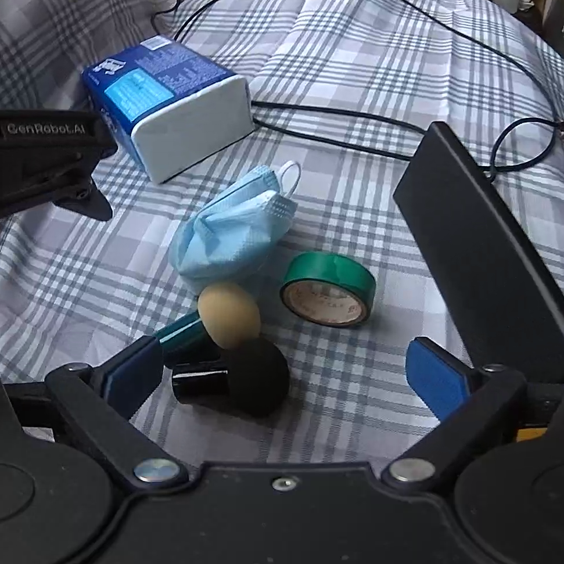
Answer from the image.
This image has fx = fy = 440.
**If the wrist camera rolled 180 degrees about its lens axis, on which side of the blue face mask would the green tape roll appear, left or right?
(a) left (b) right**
a

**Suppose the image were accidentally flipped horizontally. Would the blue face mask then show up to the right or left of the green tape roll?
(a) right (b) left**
a

